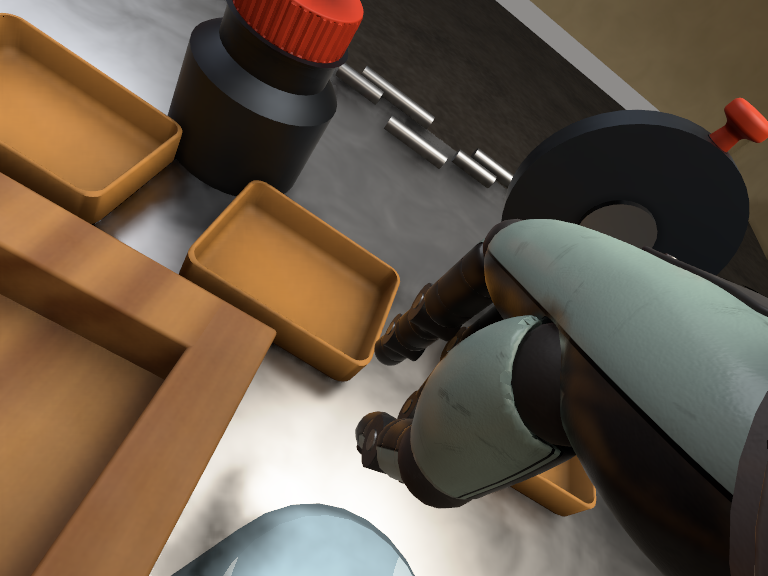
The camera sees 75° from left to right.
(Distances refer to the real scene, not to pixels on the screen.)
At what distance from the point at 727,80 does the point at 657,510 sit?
6.995 metres

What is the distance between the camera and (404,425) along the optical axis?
13.9 centimetres

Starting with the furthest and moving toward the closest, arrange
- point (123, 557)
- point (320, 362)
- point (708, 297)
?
point (320, 362), point (123, 557), point (708, 297)

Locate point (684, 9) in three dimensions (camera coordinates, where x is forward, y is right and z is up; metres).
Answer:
(5.191, 3.120, 2.892)

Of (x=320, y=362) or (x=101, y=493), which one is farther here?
(x=320, y=362)

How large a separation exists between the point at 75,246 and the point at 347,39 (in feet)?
0.627

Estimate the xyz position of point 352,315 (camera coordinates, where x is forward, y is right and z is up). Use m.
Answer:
(0.340, -0.021, -0.019)

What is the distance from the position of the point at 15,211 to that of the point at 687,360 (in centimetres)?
23.3

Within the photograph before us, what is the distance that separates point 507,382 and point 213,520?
0.195m

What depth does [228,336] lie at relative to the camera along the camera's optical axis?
21.8 cm

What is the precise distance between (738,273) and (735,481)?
477.9cm

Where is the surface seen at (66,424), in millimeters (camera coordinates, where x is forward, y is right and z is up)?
(198, -126, -54)

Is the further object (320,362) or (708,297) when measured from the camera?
(320,362)

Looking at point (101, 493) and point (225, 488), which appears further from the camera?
point (225, 488)

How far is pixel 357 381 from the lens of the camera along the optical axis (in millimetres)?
316

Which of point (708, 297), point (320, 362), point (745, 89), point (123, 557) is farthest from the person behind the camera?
point (745, 89)

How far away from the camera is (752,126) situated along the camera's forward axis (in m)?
0.307

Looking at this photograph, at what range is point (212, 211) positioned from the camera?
330mm

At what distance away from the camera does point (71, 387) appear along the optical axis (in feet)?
0.678

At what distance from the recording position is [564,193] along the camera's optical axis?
37.1 centimetres

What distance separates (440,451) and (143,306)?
152mm

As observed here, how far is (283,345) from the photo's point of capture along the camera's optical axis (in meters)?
0.293

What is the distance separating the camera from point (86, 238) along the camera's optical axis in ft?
0.683
